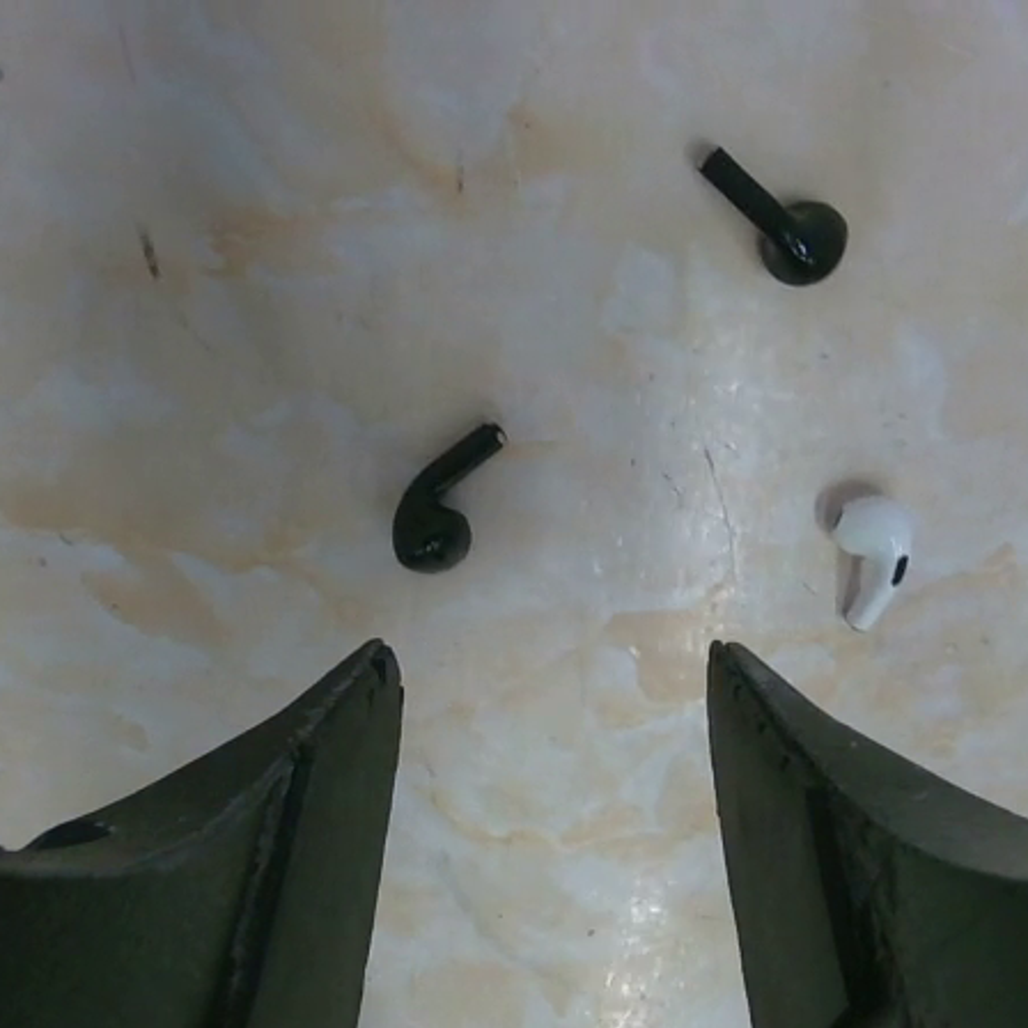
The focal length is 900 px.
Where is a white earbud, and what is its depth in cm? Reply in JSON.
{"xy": [873, 528], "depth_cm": 19.2}
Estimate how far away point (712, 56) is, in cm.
16.3
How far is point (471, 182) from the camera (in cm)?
16.2
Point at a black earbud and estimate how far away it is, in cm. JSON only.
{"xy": [430, 533], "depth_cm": 17.5}
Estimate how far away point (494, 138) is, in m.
0.160
